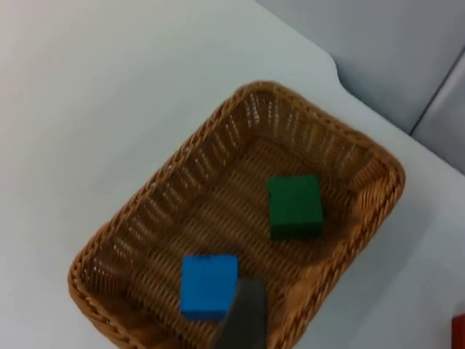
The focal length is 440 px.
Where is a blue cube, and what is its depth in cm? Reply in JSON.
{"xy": [208, 286], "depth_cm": 38.5}
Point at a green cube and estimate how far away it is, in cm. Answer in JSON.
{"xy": [296, 207], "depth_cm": 41.2}
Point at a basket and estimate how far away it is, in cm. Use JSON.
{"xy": [161, 181], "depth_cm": 42.8}
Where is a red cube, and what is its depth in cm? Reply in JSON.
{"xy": [459, 331], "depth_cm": 39.9}
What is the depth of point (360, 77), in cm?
54.6
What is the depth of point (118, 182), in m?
0.501
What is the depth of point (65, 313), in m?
0.444
